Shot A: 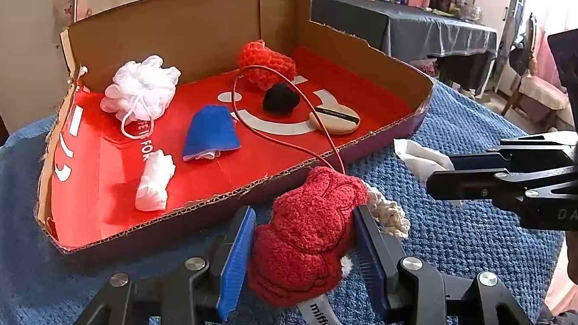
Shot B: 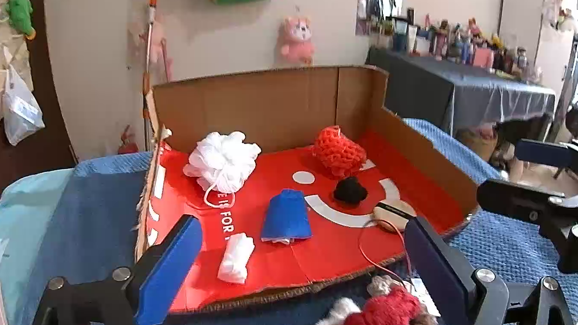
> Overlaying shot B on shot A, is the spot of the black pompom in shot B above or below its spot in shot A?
below
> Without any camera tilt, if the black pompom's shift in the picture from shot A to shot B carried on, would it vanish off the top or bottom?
bottom
